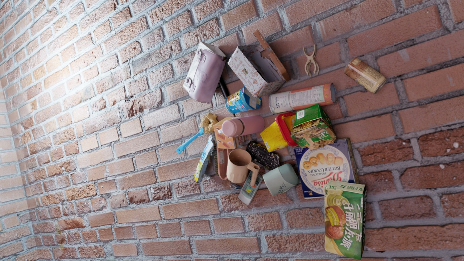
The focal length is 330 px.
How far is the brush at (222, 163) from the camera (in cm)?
131.1
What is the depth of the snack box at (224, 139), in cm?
125.1
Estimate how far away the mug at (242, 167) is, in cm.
122.6
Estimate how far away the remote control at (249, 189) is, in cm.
128.1
